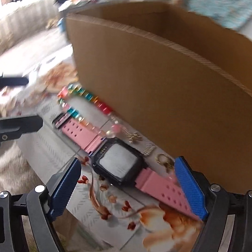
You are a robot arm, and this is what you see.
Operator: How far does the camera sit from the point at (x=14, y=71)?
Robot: 105.4 cm
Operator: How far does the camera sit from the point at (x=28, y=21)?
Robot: 141.0 cm
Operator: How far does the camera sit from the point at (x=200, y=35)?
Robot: 24.0 cm
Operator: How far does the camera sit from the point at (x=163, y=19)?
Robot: 26.1 cm
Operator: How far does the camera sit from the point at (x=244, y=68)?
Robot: 21.3 cm
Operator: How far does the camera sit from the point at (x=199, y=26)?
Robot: 22.8 cm
